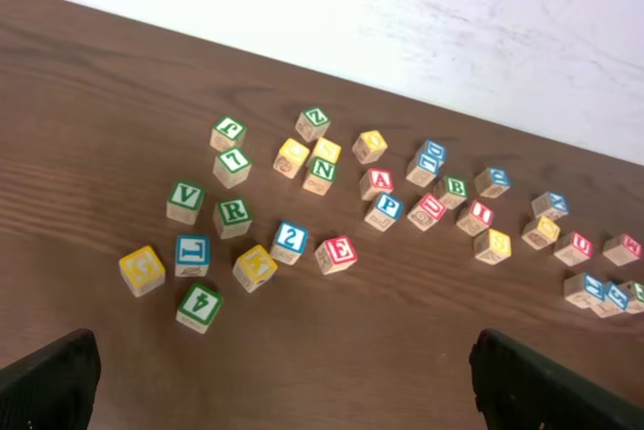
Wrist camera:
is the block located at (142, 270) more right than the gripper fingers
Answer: no
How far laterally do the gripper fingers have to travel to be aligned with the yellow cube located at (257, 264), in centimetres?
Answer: Roughly 2.4 cm to the left.
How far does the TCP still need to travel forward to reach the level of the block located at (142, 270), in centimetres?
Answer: About 21.5 cm.
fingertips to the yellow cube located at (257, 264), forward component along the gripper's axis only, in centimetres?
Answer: 24.5 cm.
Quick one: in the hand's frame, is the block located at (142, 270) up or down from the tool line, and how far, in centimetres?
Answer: Go 12.2 cm down.
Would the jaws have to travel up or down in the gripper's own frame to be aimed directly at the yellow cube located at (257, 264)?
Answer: Move the gripper down.
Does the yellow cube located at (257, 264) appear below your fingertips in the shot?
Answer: No.
